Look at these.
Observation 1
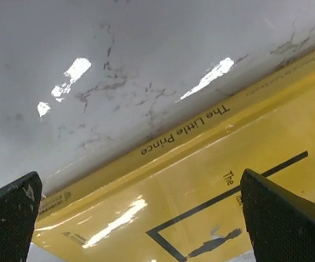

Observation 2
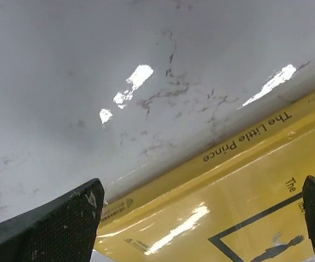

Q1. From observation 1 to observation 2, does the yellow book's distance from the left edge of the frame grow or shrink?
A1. grow

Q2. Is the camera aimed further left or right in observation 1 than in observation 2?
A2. right

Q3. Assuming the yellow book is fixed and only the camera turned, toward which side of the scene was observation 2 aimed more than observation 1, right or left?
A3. left

